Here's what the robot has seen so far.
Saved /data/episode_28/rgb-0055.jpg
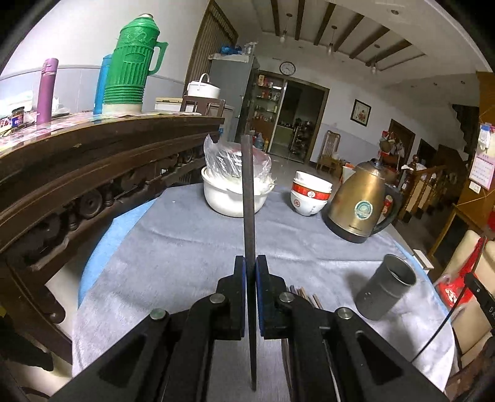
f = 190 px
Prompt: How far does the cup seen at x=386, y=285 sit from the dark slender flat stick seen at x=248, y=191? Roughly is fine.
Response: That's roughly 0.28 metres.

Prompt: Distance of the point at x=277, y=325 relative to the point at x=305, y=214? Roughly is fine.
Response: Just about 0.49 metres.

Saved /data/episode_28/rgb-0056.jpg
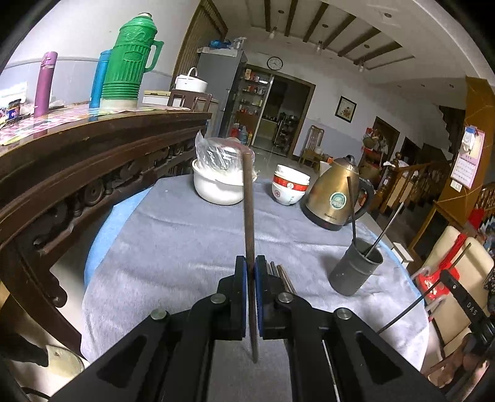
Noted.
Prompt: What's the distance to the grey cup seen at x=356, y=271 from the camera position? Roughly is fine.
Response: Depth: 0.30 metres.

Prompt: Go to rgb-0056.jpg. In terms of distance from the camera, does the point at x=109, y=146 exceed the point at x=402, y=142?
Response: No

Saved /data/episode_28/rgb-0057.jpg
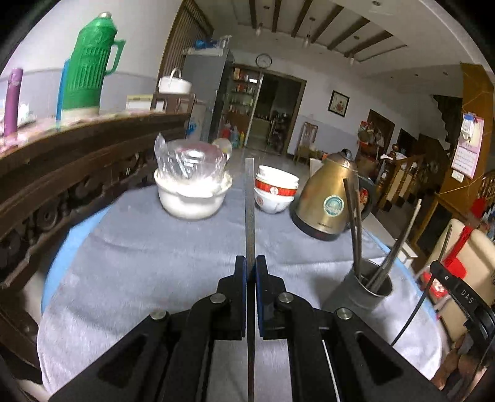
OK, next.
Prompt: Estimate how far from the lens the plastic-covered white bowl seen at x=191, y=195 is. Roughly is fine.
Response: About 0.35 metres from the camera.

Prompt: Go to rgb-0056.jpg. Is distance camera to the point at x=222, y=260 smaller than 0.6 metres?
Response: Yes

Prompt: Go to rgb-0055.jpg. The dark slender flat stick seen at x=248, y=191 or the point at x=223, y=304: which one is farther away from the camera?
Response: Looks like the dark slender flat stick seen at x=248, y=191.

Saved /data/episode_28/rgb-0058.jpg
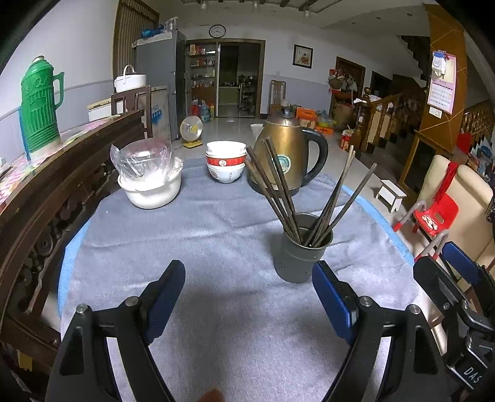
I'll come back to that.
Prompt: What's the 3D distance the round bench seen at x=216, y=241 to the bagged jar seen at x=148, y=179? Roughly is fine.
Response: Straight line: 0.21 metres.

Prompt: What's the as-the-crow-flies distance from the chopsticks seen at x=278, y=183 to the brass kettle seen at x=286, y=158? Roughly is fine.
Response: Close to 0.21 metres.

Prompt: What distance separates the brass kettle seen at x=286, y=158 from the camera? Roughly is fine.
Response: The depth is 0.45 metres.

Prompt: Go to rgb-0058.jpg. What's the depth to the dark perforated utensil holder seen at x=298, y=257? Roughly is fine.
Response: Estimated at 0.27 metres.

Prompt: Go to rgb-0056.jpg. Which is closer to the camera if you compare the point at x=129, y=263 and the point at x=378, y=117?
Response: The point at x=129, y=263 sits closer.

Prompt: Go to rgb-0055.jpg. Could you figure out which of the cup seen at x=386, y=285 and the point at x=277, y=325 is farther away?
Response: I think the cup seen at x=386, y=285.

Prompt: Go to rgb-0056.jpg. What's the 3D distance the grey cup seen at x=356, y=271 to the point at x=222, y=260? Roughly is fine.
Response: Straight line: 0.25 metres.

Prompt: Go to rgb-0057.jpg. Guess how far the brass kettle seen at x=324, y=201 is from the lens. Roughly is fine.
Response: Its depth is about 0.43 metres.

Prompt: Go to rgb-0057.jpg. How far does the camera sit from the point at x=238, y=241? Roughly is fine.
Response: I'd estimate 0.38 metres.

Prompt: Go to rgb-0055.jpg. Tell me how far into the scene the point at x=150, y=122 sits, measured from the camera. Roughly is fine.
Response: Approximately 0.35 metres.

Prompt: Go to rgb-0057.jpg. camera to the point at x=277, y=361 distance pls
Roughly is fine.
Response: 0.19 metres.

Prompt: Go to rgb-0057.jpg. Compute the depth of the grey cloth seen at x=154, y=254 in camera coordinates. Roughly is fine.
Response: 0.30 metres, roughly.

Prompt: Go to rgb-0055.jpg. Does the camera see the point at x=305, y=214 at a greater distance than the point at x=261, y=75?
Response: No

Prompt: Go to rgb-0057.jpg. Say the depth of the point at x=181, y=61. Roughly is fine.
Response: The depth is 2.02 metres.

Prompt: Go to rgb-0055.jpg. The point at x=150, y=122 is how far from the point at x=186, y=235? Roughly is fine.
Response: I get 0.26 metres.

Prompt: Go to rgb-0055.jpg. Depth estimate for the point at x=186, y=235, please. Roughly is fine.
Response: Estimated at 0.35 metres.

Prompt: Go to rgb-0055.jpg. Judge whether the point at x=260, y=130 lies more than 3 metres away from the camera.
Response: Yes

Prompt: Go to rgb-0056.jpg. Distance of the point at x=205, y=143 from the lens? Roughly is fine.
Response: 0.44 metres from the camera.

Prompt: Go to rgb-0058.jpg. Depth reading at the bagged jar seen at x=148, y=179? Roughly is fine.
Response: 0.38 metres.

